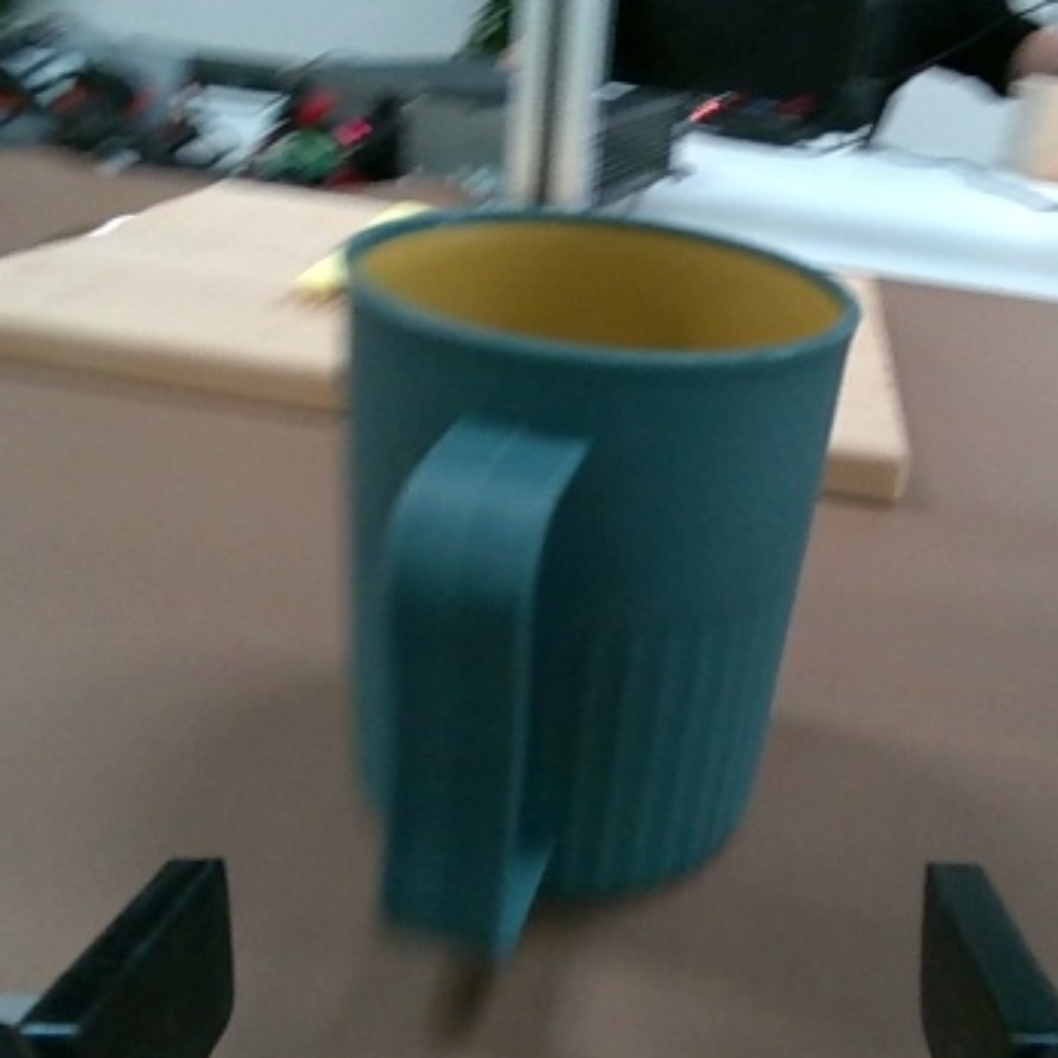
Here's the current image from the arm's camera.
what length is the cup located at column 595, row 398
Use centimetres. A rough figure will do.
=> It measures roughly 12 cm.
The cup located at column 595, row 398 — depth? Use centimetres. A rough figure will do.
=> Estimated at 15 cm.
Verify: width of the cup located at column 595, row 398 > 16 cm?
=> Nope
